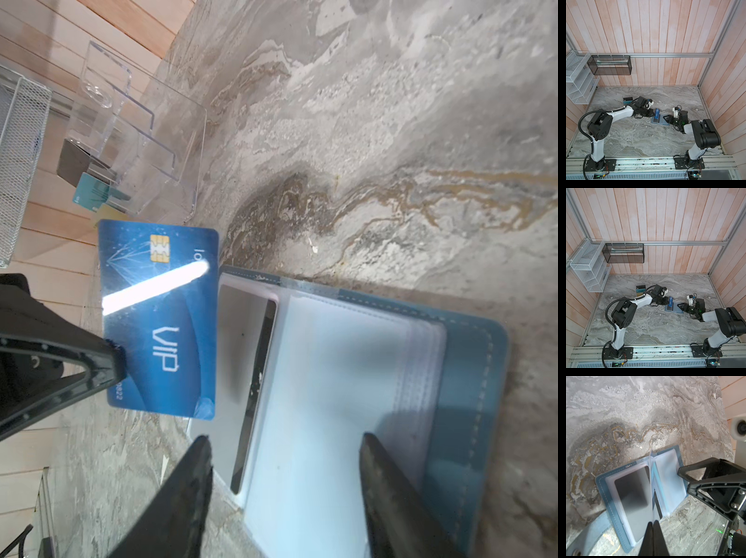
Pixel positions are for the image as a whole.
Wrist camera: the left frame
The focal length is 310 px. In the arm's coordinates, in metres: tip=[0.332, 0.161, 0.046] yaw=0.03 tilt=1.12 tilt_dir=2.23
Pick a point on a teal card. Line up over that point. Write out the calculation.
Teal card: at (90, 193)
Where the gripper would land: (330, 443)
Gap right in the picture ~ -0.294 m
Gap up in the picture ~ 0.217 m
Picture right, in the arm's axes = (cos(yaw), sin(yaw)) = (cos(0.03), sin(0.03)) = (1.000, 0.030)
Picture up, in the arm's axes = (-sin(yaw), cos(yaw)) = (-0.030, 1.000)
Move = gap right * picture right + gap up * picture up = -0.294 * (1.000, 0.030) + 0.217 * (-0.030, 1.000) = (-0.301, 0.208) m
Goal = tip + move = (0.332, 0.161) + (-0.301, 0.208) = (0.031, 0.369) m
Length of the move = sqrt((-0.301)**2 + 0.208**2) = 0.366 m
Already lined up (within 0.02 m)? 0.366 >= 0.02, so no
